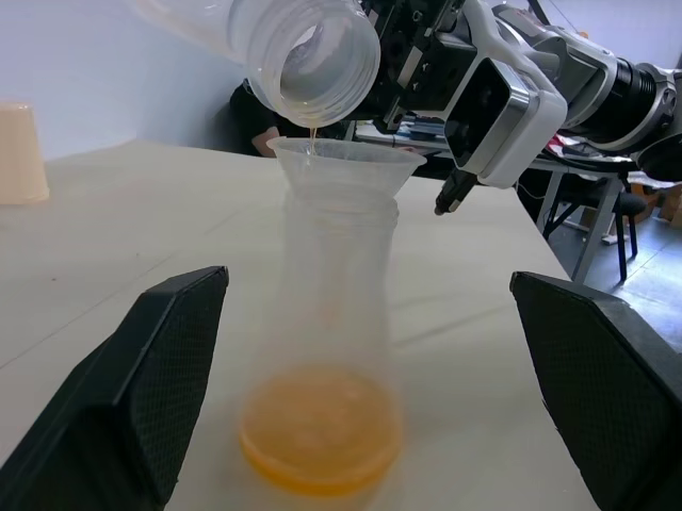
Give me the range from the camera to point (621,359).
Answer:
6.4 cm
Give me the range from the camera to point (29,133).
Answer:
48.3 cm
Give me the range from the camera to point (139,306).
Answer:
7.2 cm
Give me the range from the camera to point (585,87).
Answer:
27.2 cm
